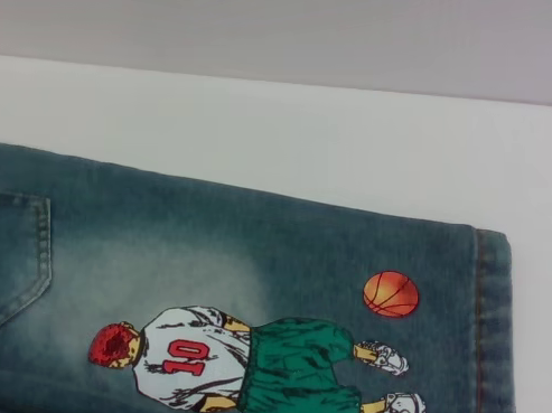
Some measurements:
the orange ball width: 26 mm
